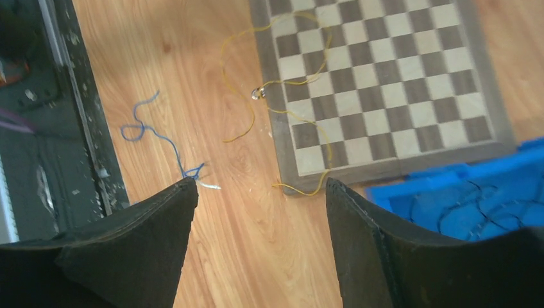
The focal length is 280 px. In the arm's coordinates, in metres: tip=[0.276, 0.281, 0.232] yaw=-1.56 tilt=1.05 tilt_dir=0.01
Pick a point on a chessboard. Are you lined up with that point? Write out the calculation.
Chessboard: pixel (401, 101)
Where the gripper would land if lowered straight down: (269, 193)
Gap right in the image ≈ 0.168 m
Gap up in the image ≈ 0.112 m
Image right, in the arm's axes = (cos(yaw), sin(yaw)) = (cos(-1.56), sin(-1.56)) = (0.011, -1.000)
Image up, in the arm's axes = (-sin(yaw), cos(yaw)) = (1.000, 0.011)
Move = gap right · image right + gap up · image up = 0.168 · (0.011, -1.000) + 0.112 · (1.000, 0.011) = (0.114, -0.167) m
Target = tip + move = (0.276, 0.281) + (0.114, -0.167) = (0.390, 0.114) m
Length of the move = √(0.114² + (-0.167)²) = 0.202 m
Lined up (within 0.02 m)? 0.202 ≥ 0.02, so no
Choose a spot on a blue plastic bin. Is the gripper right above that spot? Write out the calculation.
Blue plastic bin: pixel (473, 202)
Where the gripper would land if lowered straight down: (269, 193)
Gap right in the image ≈ 0.256 m
Gap up in the image ≈ -0.015 m
Image right, in the arm's axes = (cos(yaw), sin(yaw)) = (cos(-1.56), sin(-1.56)) = (0.011, -1.000)
Image up, in the arm's axes = (-sin(yaw), cos(yaw)) = (1.000, 0.011)
Move = gap right · image right + gap up · image up = 0.256 · (0.011, -1.000) + (-0.015) · (1.000, 0.011) = (-0.012, -0.256) m
Target = tip + move = (0.276, 0.281) + (-0.012, -0.256) = (0.264, 0.025) m
Length of the move = √((-0.012)² + (-0.256)²) = 0.256 m
Lined up (within 0.02 m)? 0.256 ≥ 0.02, so no
